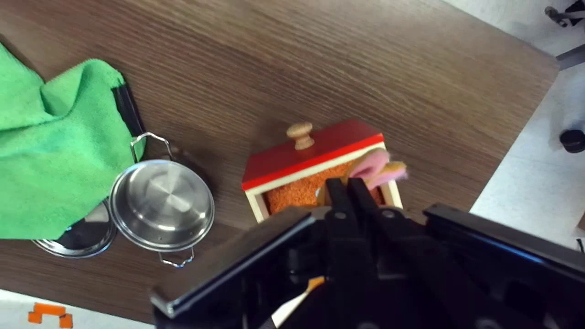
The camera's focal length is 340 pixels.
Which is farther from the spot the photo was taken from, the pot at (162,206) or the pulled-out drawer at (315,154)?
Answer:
It would be the pot.
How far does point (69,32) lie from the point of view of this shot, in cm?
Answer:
29.8 cm or so.
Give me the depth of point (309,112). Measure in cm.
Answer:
Its depth is about 33.5 cm.
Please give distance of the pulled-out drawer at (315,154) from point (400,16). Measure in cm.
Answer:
I'd say 16.0 cm.
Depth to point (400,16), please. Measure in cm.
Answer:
Close to 30.7 cm.
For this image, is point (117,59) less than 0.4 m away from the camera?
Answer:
Yes.
